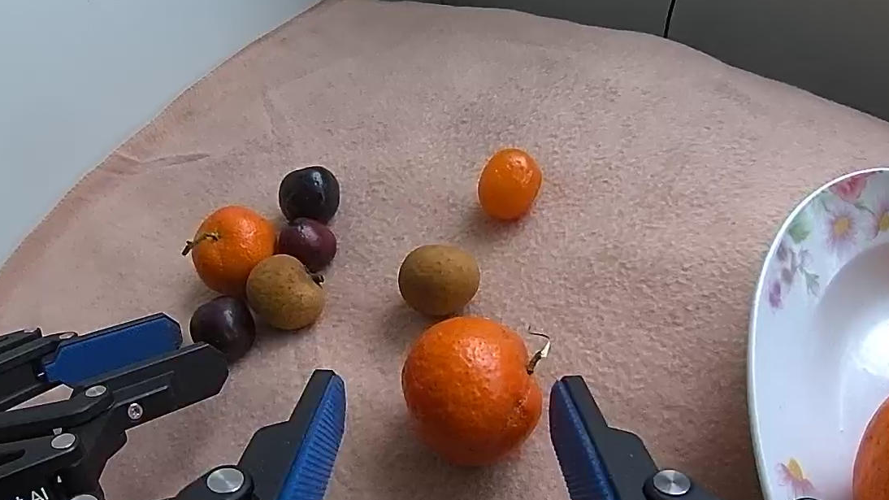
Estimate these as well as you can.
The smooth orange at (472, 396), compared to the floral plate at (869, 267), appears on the left side in the image.
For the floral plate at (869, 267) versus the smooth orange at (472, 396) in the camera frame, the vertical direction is up.
